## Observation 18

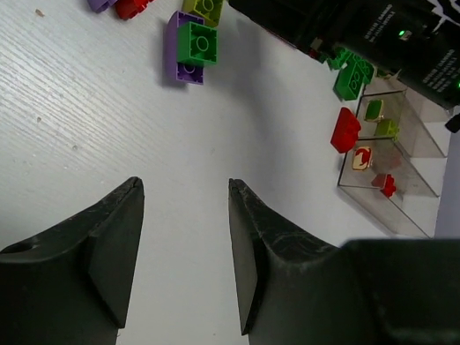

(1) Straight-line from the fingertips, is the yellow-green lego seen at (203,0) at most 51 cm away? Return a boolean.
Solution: True
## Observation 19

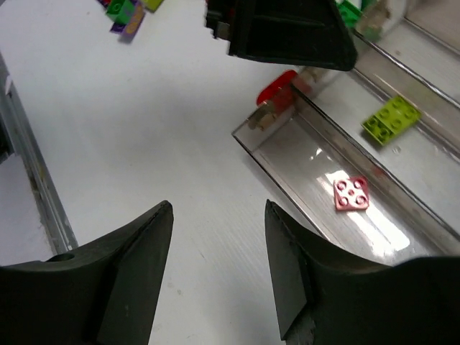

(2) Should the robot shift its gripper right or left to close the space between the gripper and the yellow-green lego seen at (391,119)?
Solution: Right
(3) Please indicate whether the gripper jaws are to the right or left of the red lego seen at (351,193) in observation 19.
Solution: Left
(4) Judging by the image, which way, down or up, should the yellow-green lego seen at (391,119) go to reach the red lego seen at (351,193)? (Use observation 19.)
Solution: Down
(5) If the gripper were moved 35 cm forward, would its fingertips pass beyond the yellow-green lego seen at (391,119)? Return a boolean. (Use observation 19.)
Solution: True
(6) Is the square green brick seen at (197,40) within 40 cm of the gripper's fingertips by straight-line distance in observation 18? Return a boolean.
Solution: True
